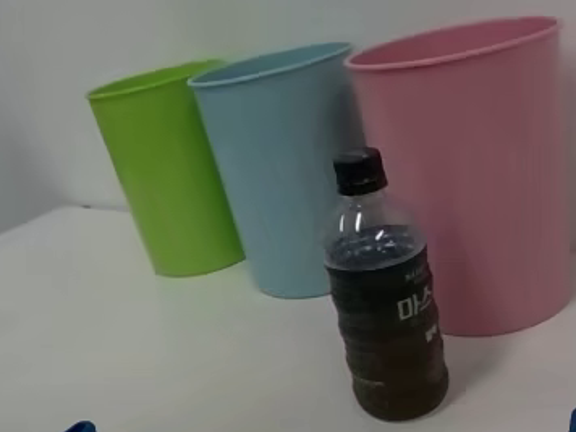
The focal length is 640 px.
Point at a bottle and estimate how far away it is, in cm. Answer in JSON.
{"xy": [377, 272], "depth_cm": 38.9}
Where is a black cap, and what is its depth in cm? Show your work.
Location: (360, 172)
Edge pixels: (337, 177), (382, 166)
Size in pixels = √((382 - 337)² + (177 - 166)²) = 46 px
True size ≈ 2.8 cm
Distance = focal length · true size / size in pixels = 640 · 2.8 / 46 = 39.0 cm
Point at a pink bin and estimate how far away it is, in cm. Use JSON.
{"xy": [474, 136], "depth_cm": 44.1}
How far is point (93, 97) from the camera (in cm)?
68.5
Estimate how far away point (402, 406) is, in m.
0.43
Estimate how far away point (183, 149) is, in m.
0.69
